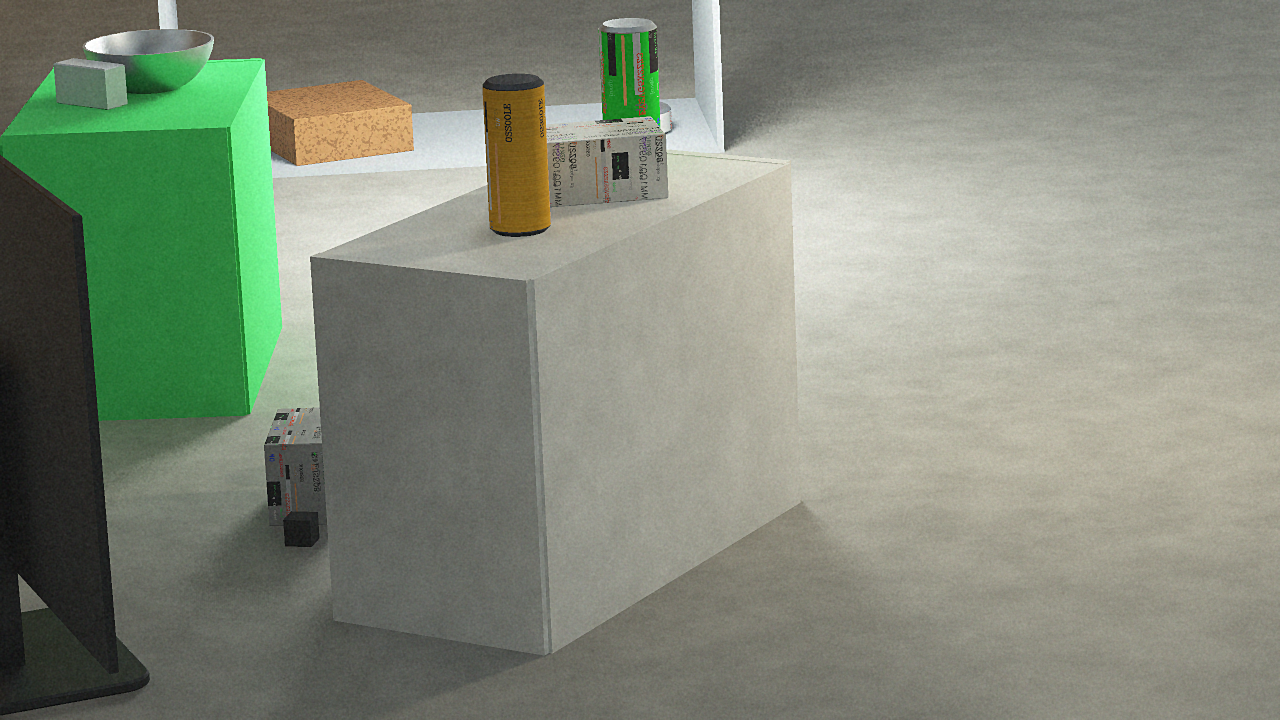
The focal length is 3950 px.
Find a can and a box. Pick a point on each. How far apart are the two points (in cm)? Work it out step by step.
Can: at (629, 69), depth ≈ 359.5 cm
Box: at (606, 161), depth ≈ 349.9 cm
Gap in the image plane ≈ 9.1 cm
Depth gap = 359.5 - 349.9 = 9.6 cm
Straight-line distance = sqrt(gap in the image plane^2 + depth gap^2) = sqrt(9.1^2 + 9.6^2) = 13.2 cm
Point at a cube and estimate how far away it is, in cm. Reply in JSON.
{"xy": [301, 529], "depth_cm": 364.9}
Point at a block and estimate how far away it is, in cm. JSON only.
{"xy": [90, 84], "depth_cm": 410.1}
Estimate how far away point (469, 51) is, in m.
5.861
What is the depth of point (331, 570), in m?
3.441
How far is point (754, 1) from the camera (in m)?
6.152
